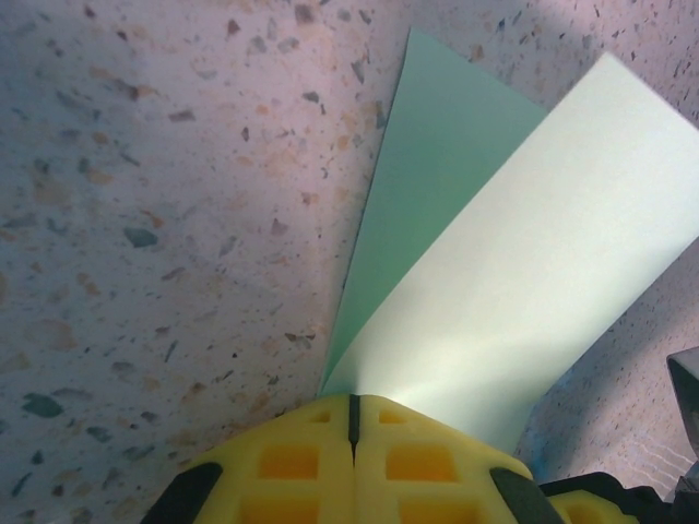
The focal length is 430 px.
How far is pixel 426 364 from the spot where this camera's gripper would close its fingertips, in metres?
0.02

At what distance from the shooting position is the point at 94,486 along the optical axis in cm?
6.5

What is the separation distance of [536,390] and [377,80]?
124 mm

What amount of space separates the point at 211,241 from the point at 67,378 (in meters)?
0.03

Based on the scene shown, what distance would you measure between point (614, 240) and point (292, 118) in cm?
13.4

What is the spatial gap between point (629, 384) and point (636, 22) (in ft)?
0.57

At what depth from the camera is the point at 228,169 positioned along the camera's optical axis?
2.51 inches

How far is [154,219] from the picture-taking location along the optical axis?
0.06 meters

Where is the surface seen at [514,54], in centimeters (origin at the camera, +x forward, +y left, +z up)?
(9.4, -3.7, 4.6)

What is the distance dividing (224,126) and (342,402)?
55 mm

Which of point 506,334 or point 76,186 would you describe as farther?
point 506,334

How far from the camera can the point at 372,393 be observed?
9.7cm

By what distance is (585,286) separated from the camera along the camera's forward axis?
5.82 inches

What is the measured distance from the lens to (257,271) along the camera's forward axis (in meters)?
0.07

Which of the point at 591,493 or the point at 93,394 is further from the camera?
the point at 591,493

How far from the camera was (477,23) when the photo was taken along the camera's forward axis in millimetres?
85

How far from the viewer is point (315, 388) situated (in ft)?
0.28

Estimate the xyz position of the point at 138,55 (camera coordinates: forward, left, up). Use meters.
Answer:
(0.053, 0.026, 0.026)

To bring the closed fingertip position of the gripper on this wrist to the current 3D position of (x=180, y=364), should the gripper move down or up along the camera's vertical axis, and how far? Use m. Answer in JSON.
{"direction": "up", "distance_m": 0.018}

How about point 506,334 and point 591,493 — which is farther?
point 591,493

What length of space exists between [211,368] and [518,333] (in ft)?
0.31

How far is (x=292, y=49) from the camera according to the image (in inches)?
2.52

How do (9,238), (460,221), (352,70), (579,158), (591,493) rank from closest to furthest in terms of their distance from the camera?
(9,238)
(352,70)
(460,221)
(579,158)
(591,493)

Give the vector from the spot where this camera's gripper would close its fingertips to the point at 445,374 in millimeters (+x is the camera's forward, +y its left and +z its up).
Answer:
(19, -24, 4)

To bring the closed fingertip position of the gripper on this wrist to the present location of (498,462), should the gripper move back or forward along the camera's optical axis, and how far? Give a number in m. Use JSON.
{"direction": "back", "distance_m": 0.031}

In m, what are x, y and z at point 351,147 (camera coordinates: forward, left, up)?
(0.075, 0.000, 0.020)

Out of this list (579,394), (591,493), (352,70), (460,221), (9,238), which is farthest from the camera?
(579,394)
